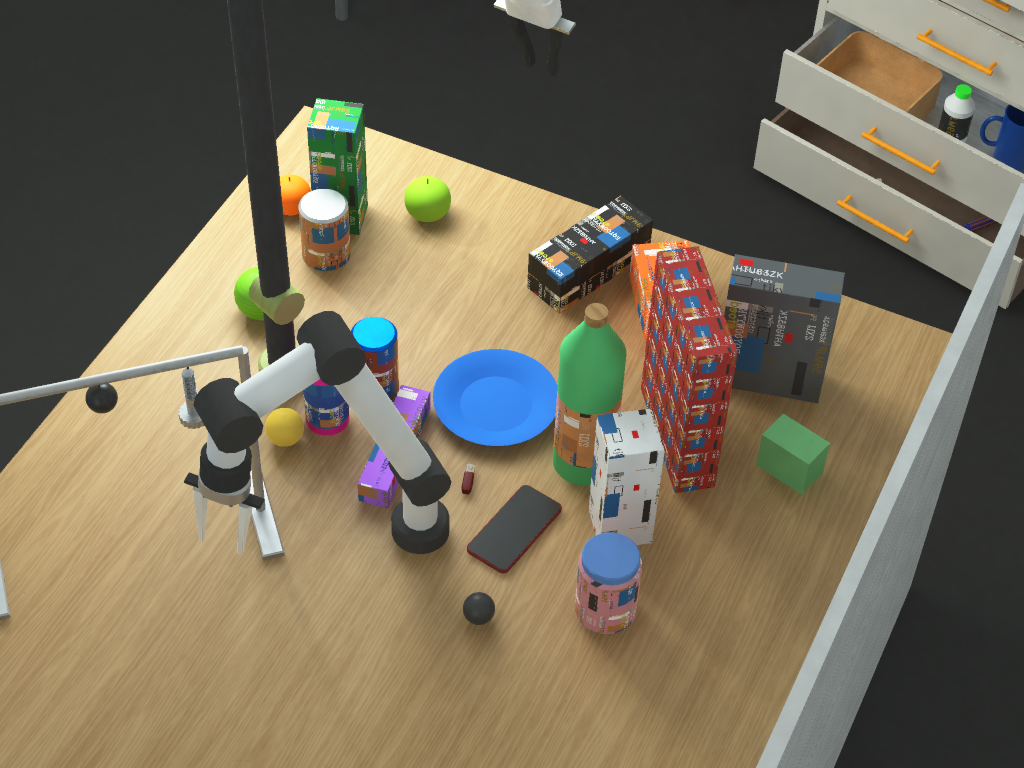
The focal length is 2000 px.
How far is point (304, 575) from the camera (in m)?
2.674
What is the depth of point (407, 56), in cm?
435.3
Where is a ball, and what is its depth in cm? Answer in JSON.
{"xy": [478, 608], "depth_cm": 260.0}
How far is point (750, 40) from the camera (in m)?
4.419
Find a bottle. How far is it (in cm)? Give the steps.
Pixel: (586, 391)
Opposite edges: (557, 391), (621, 396)
Size in the image = √((621 - 557)² + (396 - 391)²) = 64 px
True size ≈ 8.5 cm
Depth = focal length · true size / size in the image = 2000 · 8.5 / 64 = 265.6 cm
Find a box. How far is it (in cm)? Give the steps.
Pixel: (587, 254)
Opposite edges: (532, 291), (647, 216)
Size in the image = √((647 - 532)² + (291 - 216)²) = 137 px
True size ≈ 20.9 cm
Depth = focal length · true size / size in the image = 2000 · 20.9 / 137 = 305.1 cm
